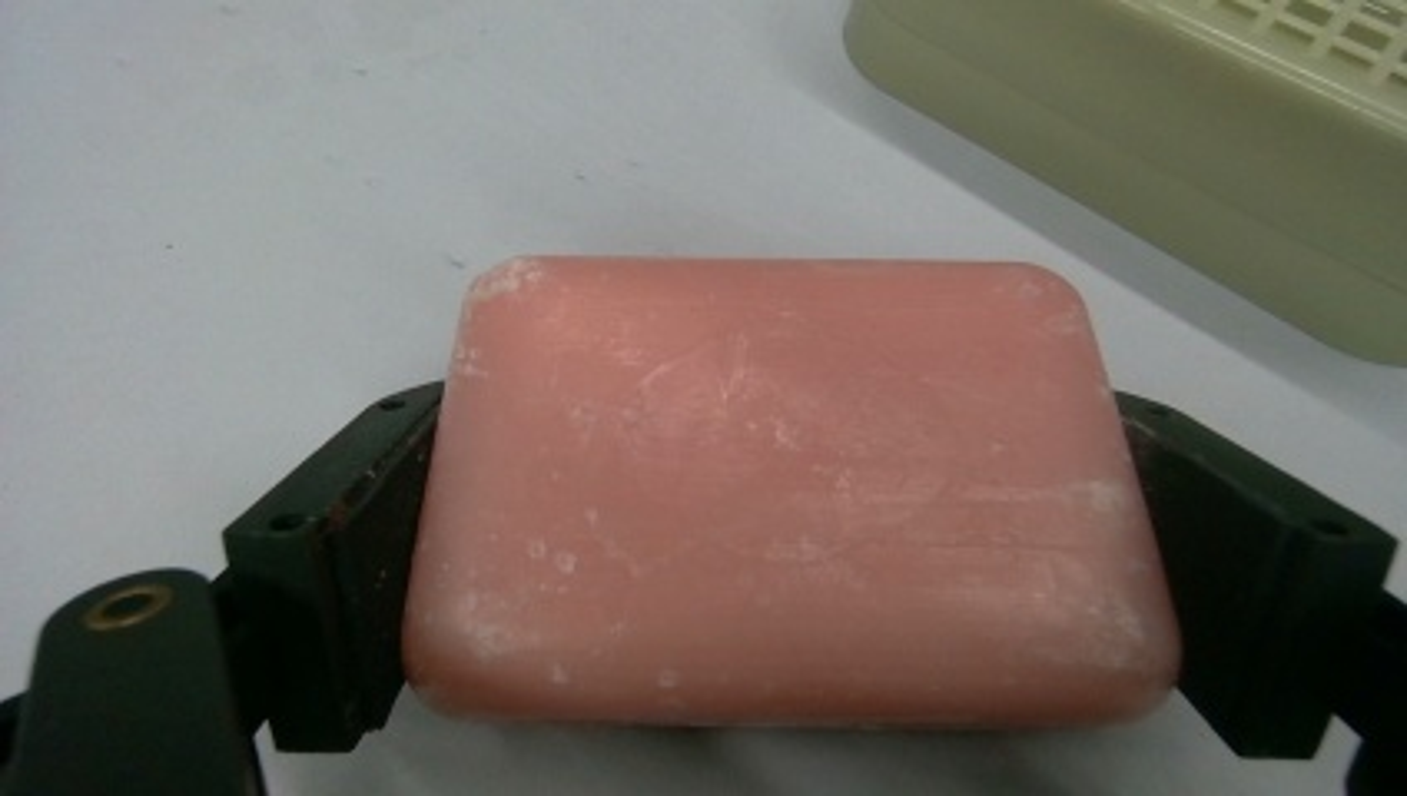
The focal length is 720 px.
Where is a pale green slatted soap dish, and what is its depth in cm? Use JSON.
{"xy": [1202, 114], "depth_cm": 10.5}
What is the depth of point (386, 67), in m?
0.143
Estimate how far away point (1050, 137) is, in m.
0.122
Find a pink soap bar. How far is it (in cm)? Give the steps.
Pixel: (784, 519)
Opposite edges: (431, 488), (1141, 496)
Size in pixels = √((1141 - 431)² + (496 - 488)²) = 710 px
True size ≈ 7.1 cm
Distance from the camera = focal length × true size / size in pixels = 720 × 7.1 / 710 = 7.2 cm
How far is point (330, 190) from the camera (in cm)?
12.8
